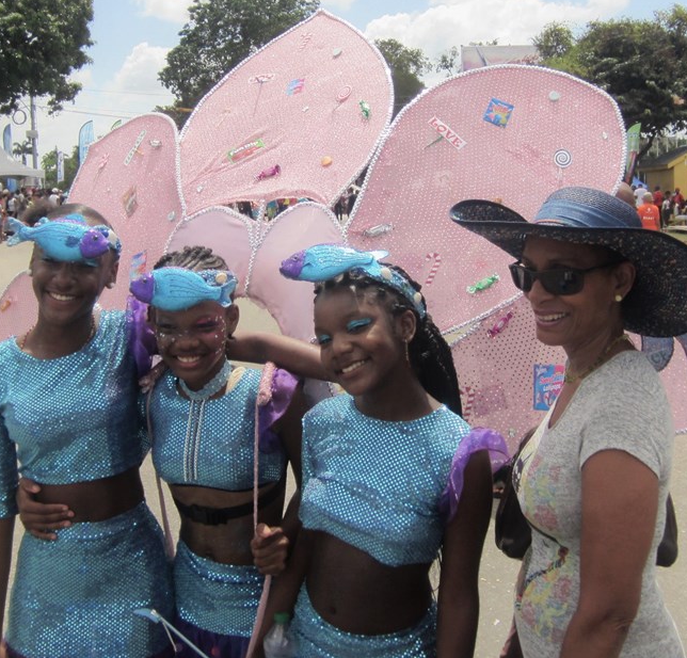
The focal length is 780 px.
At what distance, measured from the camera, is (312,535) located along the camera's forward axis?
173cm

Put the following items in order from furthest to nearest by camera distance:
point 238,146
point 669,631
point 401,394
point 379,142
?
point 238,146 → point 379,142 → point 401,394 → point 669,631

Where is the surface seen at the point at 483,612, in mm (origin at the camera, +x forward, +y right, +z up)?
(3160, 560, -1134)

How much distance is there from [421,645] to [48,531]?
0.91 m

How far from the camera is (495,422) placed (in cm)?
259

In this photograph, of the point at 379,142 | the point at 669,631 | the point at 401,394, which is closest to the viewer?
the point at 669,631

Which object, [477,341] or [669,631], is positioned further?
[477,341]

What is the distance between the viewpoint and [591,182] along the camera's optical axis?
7.57ft

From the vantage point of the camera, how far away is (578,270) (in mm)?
1392

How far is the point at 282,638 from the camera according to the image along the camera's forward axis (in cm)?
170

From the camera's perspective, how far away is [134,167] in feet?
9.37

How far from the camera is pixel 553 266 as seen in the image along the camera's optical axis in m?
1.41

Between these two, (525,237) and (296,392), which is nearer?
(525,237)

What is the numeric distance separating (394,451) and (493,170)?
1.10m

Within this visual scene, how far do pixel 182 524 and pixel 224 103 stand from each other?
1676 millimetres

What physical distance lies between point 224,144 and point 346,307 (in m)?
1.49

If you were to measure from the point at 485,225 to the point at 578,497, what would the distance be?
0.52 m

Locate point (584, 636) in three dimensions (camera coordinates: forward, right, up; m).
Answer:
(1.28, 0.39, -0.50)

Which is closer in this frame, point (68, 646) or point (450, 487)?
point (450, 487)

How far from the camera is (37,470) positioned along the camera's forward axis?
6.11ft

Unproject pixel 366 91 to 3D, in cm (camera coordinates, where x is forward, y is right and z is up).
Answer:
(254, 7, 78)

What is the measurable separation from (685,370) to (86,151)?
7.67 ft

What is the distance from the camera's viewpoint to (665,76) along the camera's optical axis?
24.9 meters
